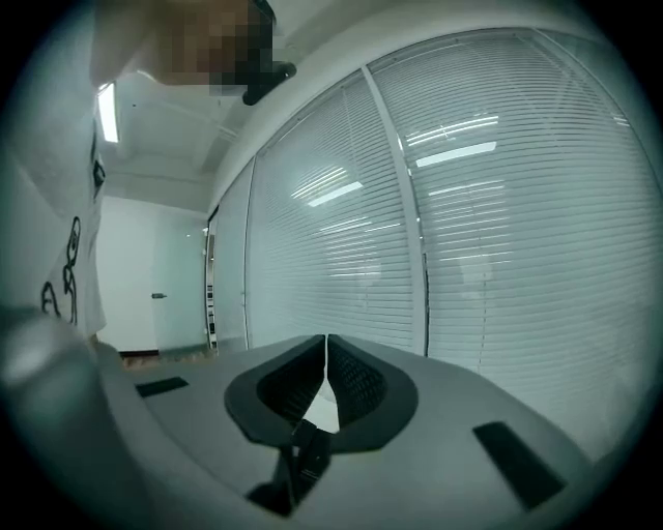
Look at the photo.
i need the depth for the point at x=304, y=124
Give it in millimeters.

It's 796 millimeters away.

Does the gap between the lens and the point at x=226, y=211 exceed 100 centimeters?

yes

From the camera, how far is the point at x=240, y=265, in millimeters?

Somewhere near 1108 millimeters.

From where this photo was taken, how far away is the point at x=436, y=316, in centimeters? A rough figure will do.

I'd estimate 36 centimeters.

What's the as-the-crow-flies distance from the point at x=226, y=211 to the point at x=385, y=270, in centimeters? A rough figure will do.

My estimate is 184 centimeters.

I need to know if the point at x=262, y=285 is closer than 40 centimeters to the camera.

no

